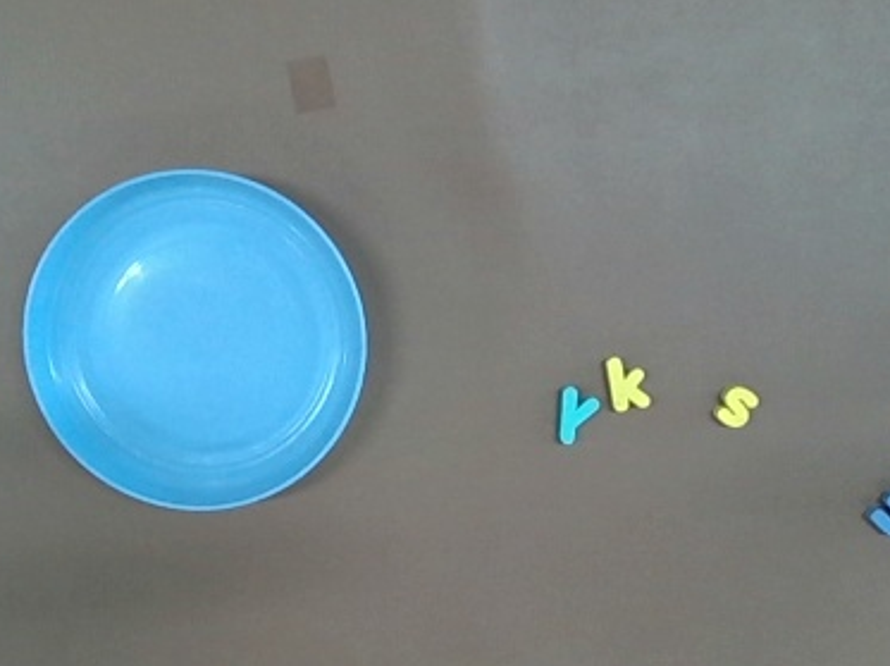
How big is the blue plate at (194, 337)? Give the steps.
Physical size: about 19.8 cm
Edge pixels: (25, 340), (366, 340)
Size in pixels = 366 - 25 = 341 px
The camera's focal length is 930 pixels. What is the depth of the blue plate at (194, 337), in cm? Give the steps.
Depth = focal length * physical size / size in pixels = 930 * 19.8 / 341 = 54.0 cm
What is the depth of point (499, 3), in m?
0.53
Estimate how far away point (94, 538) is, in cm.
57.6
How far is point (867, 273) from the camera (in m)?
0.55
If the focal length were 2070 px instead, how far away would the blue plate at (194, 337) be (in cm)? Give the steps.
Depth = focal length * physical size / size in pixels = 2070 * 19.8 / 341 = 120.2 cm
